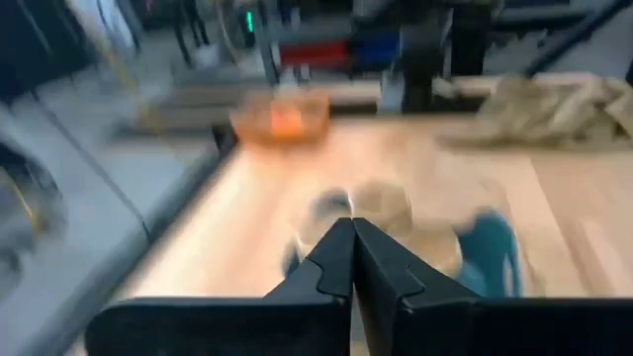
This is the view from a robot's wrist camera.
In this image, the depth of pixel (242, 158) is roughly 0.6 m.
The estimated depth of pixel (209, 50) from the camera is 4.6 m.
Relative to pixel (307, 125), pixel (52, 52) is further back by 3.6 m.
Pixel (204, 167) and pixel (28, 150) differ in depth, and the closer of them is pixel (204, 167).
